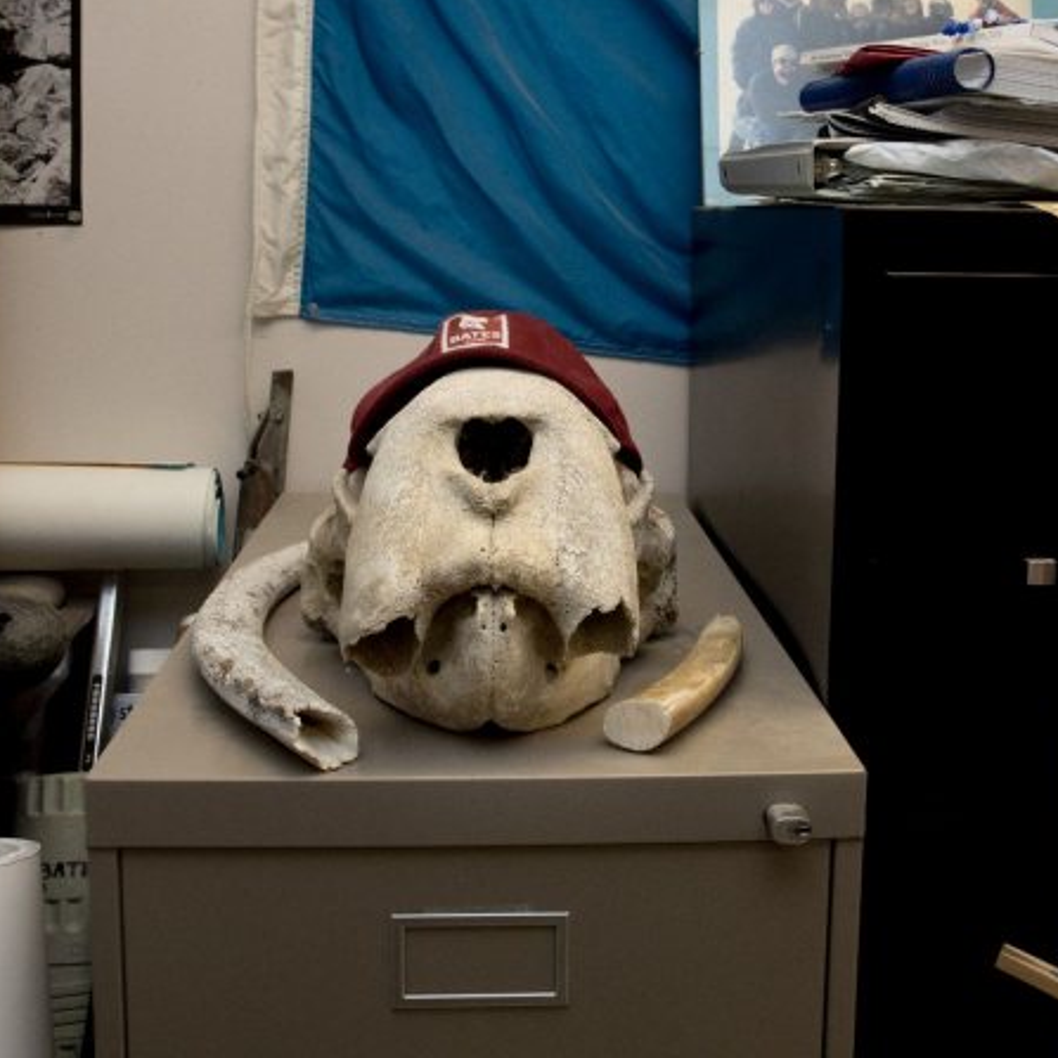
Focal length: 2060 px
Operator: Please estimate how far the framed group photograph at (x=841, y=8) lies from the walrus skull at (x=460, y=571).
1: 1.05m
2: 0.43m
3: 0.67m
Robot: 3
